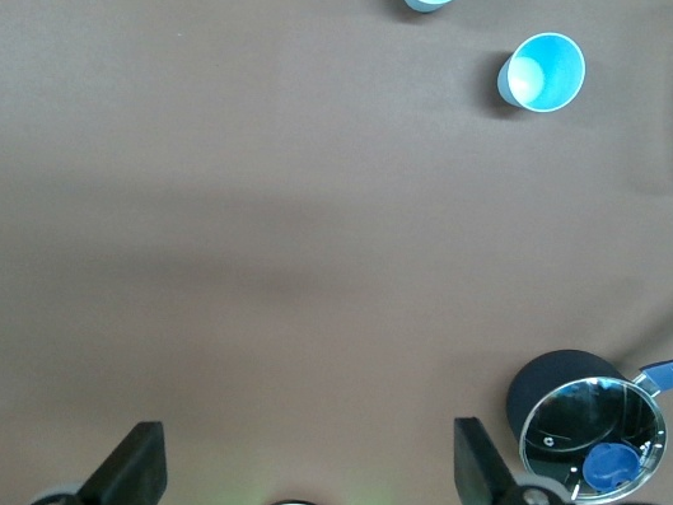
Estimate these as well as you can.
Query: What is the distance between the spot at (199, 457) and the saucepan @ (589, 428), measured point to point? Give it in cm. Return JSON.
Result: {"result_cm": 52.8}
Query: Now determine: the spot at (199, 457) or the spot at (153, 118), which is farther from the camera? Return JSON.
Result: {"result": "spot at (199, 457)"}
Query: The saucepan @ (589, 428) is how far from the camera? Give it in cm. Return JSON.
Result: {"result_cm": 58.1}
Query: How far does the spot at (328, 182) lie from the point of view of this shot? Give it in cm. Return JSON.
Result: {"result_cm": 61.5}
Query: What distance separates the spot at (552, 352) from the camera? Give it in cm. Return JSON.
Result: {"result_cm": 64.8}
